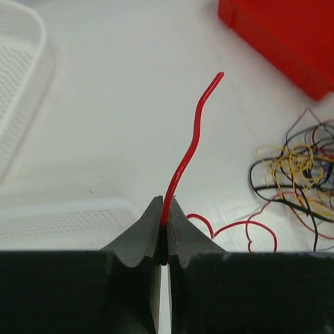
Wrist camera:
The point at [208, 244] or the point at [195, 190]: which one is nearer the camera? Answer in JSON.

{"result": "point at [208, 244]"}

What's the length of the vector from the point at [124, 190] to the point at [191, 205], in cm? Answer in JSON.

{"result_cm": 11.7}

i need the depth for the point at [191, 205]
Answer in cm. Answer in JSON.

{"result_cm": 44.9}

How far into the scene is the point at [160, 96], counting from the camera, in cm? Answer in JSON.

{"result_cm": 50.4}

Estimate depth: the point at [73, 56]. Answer in cm. Answer in JSON.

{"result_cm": 53.6}

How far away from the viewer does the point at [124, 190] sit, in cm? Answer in JSON.

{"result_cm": 46.2}

How far is the point at [73, 56] located from the point at [195, 190], in cm? Answer in JSON.

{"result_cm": 35.6}

